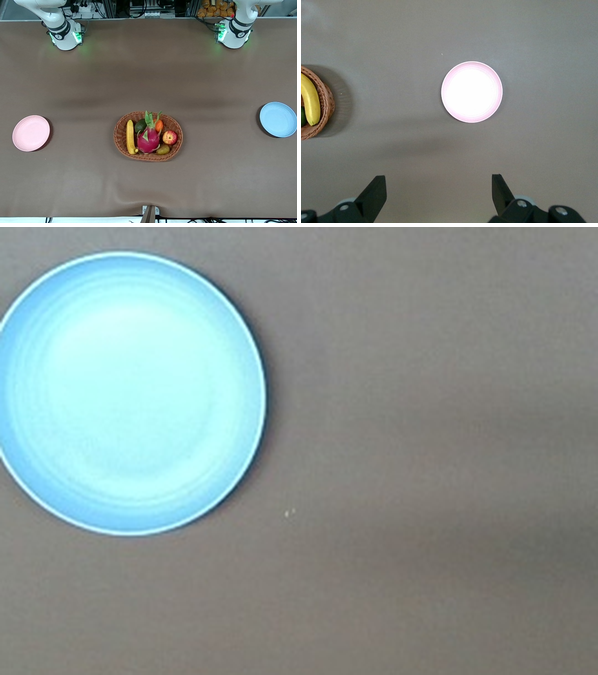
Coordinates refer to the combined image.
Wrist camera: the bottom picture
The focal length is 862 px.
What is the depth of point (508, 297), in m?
0.603
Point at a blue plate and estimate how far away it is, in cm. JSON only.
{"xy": [124, 396], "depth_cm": 61.6}
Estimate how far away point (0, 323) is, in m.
0.593
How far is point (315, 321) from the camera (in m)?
0.610
